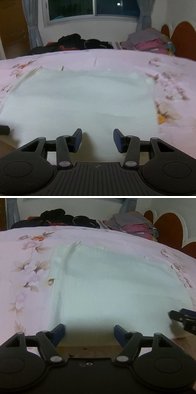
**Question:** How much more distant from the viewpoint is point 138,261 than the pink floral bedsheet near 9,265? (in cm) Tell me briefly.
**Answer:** Something like 11.4 cm.

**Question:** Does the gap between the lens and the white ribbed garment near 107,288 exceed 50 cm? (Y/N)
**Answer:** N

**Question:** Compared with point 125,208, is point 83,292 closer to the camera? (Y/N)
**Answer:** Y

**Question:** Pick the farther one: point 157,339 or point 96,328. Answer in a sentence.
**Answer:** Point 96,328 is deeper.

